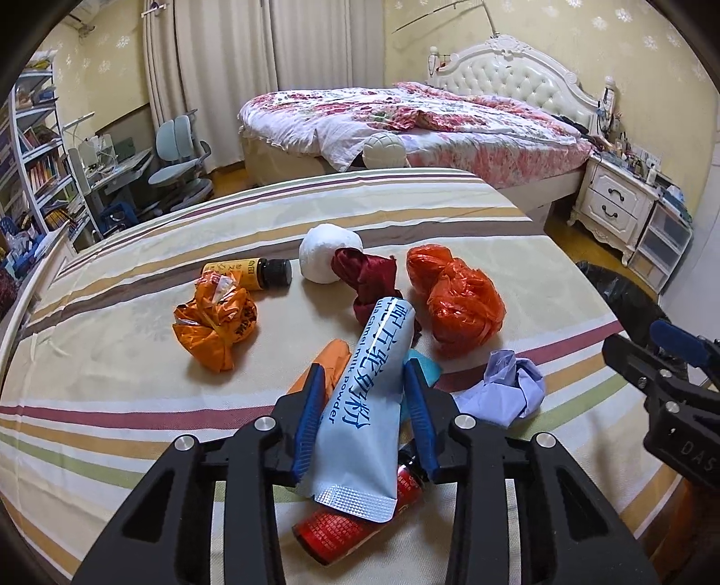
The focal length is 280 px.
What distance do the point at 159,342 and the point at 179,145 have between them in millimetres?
2364

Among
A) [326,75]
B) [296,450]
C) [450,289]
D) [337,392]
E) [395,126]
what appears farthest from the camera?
[326,75]

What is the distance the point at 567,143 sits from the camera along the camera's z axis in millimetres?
925

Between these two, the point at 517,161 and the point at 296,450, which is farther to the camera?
the point at 517,161

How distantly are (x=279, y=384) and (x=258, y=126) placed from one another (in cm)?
129.0

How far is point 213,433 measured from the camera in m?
0.12

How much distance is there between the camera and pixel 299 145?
2.184 ft

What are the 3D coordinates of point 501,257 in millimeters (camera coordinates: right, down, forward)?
(118, -39, 215)

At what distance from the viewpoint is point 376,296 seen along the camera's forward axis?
14.8cm

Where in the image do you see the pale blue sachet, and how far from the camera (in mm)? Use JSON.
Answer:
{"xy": [369, 396], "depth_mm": 100}

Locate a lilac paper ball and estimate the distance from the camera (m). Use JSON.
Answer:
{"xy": [506, 389], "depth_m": 0.115}

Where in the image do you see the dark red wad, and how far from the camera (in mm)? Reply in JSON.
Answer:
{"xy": [367, 279], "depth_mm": 148}

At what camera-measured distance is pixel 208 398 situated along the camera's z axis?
0.442 feet

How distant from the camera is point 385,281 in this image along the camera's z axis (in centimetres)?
14.7

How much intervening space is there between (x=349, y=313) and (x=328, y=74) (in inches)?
119.85

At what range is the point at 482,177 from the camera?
74.9 centimetres

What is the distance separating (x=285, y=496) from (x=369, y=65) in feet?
11.25

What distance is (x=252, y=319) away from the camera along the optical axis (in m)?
0.16

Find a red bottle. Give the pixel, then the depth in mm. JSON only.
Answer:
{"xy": [335, 531], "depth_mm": 72}

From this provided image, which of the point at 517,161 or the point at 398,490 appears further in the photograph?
the point at 517,161

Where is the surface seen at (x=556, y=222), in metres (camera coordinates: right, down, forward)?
(1.291, -0.533, 1.459)
